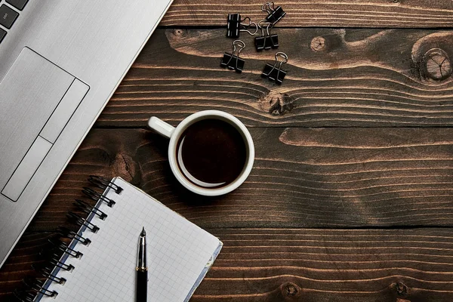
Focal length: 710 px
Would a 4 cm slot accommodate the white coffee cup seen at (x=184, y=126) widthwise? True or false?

false

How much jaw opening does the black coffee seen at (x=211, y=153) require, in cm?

5.8 cm

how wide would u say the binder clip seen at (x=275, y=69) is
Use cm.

1.9 cm

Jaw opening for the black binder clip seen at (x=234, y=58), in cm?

1.9 cm

